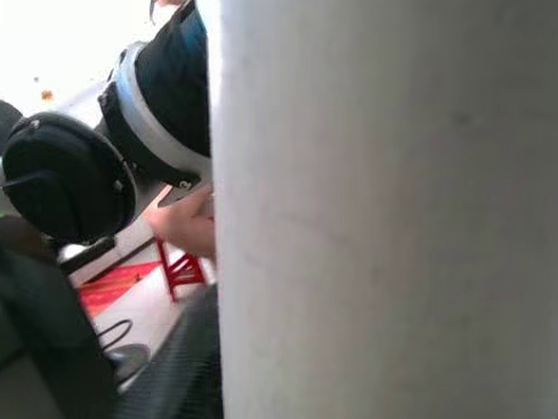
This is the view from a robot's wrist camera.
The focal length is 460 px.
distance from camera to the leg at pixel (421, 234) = 2 inches
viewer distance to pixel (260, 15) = 2 inches
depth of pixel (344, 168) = 2 inches
